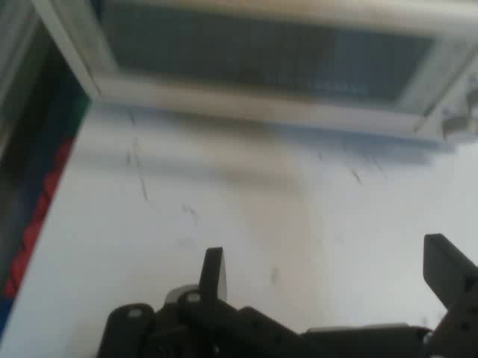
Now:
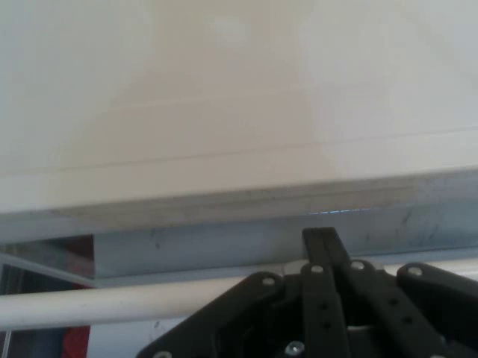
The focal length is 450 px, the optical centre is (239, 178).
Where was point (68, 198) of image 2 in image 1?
out of view
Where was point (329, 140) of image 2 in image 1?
out of view
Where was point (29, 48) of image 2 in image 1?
out of view
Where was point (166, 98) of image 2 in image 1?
out of view
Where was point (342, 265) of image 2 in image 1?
on the gripper
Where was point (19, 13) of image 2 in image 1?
out of view
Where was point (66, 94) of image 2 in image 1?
out of view
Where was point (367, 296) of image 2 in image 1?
on the gripper
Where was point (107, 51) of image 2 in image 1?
out of view
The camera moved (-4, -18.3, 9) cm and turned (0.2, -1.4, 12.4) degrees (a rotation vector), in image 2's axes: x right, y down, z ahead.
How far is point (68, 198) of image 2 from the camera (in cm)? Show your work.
In image 1: out of view, so can't triangulate
Depth by eye: about 23.6 cm
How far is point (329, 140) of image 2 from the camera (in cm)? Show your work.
In image 1: out of view, so can't triangulate
Depth by eye: about 23.5 cm
